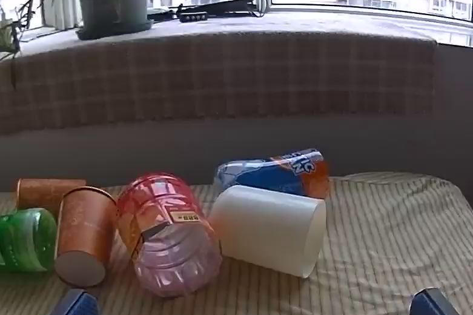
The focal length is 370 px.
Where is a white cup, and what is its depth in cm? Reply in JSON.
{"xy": [277, 230], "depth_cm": 31.6}
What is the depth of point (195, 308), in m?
0.310
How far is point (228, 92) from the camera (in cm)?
55.4
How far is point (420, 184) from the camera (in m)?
0.469
